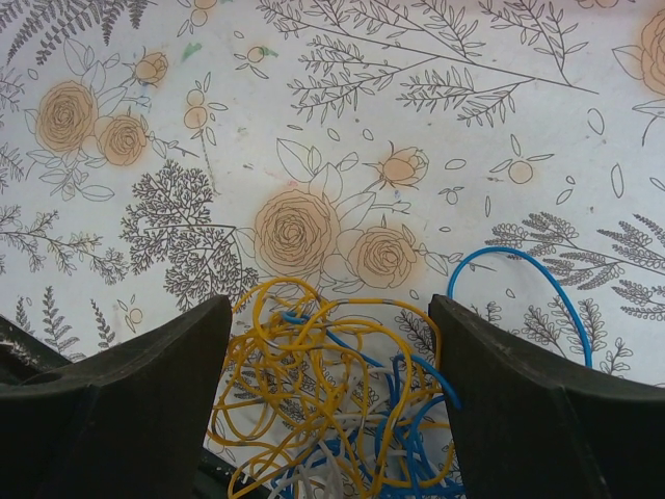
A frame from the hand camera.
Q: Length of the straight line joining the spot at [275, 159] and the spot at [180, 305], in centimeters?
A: 8.3cm
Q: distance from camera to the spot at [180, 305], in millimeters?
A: 195mm
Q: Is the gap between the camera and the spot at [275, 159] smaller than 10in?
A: Yes
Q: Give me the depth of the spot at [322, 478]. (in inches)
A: 6.7in
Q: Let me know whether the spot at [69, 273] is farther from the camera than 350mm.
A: No
